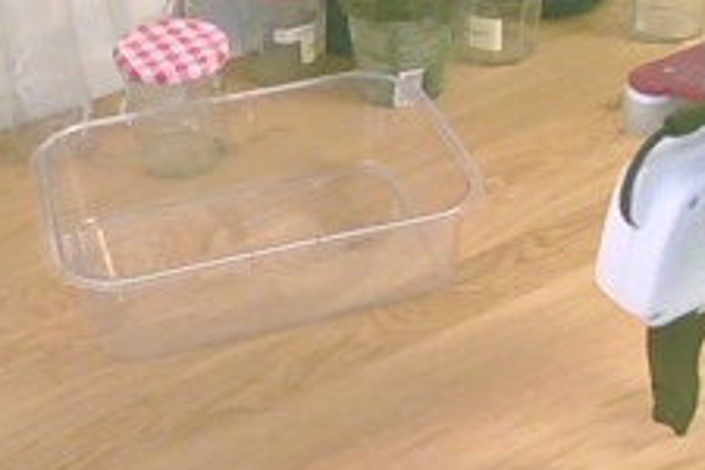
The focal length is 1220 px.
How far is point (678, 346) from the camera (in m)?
0.569
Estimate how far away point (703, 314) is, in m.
0.554
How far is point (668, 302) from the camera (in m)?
0.521
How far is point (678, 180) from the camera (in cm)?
49.0
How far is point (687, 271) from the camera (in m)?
0.516
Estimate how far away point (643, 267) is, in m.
0.508
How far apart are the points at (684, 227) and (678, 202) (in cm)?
1.4
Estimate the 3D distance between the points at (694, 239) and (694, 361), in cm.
8.8
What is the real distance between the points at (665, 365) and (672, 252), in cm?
10.4
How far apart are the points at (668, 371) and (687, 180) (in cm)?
13.5
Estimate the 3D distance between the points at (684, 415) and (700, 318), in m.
0.065
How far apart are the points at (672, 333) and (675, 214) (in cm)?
9.6
